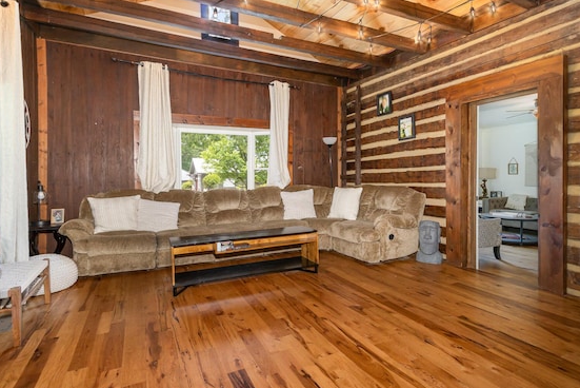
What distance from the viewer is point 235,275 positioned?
3.23 m

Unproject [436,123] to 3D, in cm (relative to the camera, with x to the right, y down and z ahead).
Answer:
(194, -93, 415)

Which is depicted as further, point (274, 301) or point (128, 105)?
point (128, 105)

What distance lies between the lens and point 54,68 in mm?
4103

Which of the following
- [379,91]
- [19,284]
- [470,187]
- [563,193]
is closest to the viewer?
[19,284]

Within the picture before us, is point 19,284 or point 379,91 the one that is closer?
point 19,284

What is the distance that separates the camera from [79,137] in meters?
4.28

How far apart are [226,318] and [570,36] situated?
3.85 meters

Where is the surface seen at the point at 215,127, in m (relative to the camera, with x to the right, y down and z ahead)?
(-1.18, -1.07, 5.06)

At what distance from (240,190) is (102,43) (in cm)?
268

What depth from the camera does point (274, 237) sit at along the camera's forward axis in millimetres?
3435

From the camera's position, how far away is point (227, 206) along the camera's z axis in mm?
4700

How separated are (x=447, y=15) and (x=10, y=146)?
4567 mm

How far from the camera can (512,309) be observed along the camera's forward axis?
2.59m

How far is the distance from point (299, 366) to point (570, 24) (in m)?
3.63

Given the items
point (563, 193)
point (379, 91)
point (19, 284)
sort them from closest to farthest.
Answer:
point (19, 284)
point (563, 193)
point (379, 91)

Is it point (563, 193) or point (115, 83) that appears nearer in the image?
point (563, 193)

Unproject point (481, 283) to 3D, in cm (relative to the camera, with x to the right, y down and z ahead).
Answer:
(196, 90, 324)

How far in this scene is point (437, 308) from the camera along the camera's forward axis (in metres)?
2.64

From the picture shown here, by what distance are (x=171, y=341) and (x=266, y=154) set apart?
3.74m

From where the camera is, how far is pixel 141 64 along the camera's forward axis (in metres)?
4.42

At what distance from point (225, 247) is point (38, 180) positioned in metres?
2.73

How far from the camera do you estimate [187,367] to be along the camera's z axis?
190 cm
